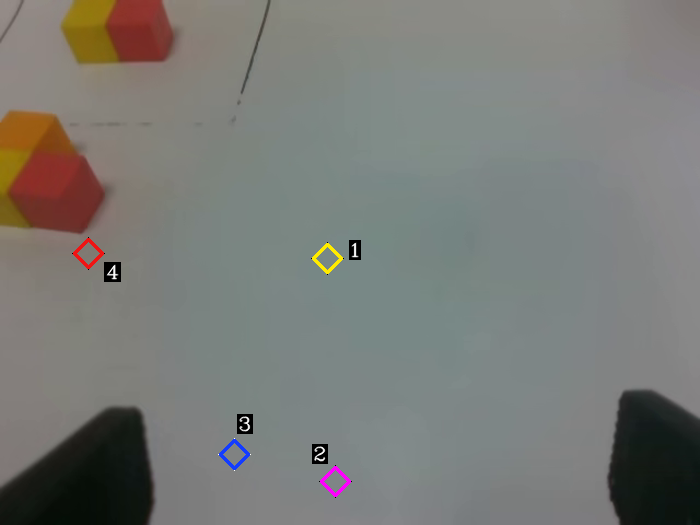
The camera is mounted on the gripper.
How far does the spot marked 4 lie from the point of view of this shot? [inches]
18.4
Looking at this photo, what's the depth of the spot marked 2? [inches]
13.9
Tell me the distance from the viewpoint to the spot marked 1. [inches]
17.6
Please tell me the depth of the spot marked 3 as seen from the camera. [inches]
14.4
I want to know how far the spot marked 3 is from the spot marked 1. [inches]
5.7
